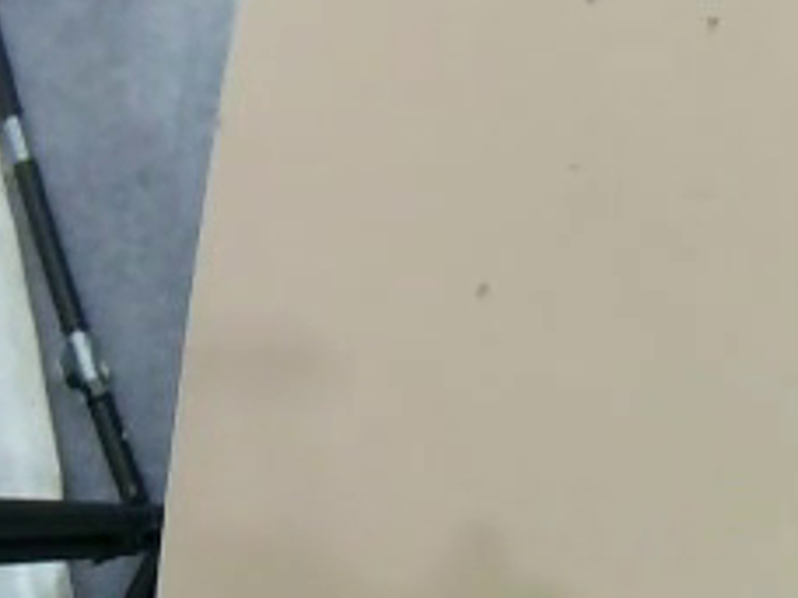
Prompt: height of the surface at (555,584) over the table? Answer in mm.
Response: Its height is 0 millimetres.

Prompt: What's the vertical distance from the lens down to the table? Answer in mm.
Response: It's 325 millimetres up.

